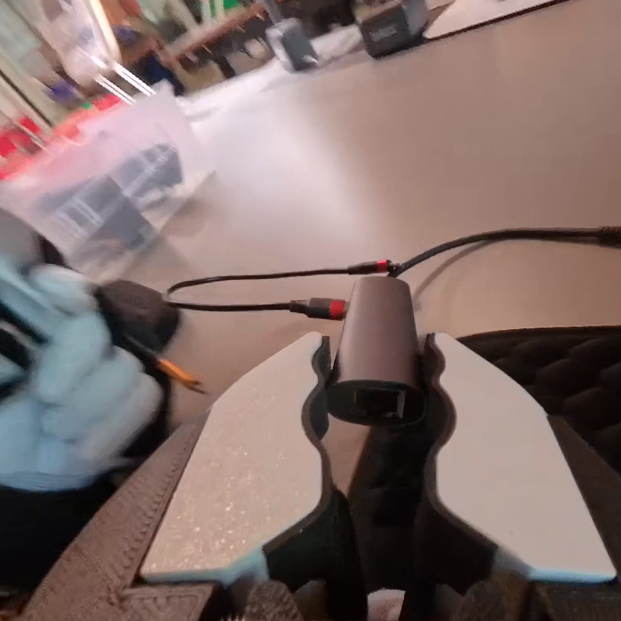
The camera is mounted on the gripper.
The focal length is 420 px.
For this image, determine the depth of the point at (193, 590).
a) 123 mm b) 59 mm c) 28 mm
b
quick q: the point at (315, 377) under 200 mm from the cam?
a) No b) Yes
b
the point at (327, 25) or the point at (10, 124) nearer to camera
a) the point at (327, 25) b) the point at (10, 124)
b
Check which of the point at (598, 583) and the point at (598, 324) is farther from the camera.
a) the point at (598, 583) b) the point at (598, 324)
b
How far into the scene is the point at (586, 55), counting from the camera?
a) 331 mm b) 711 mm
a
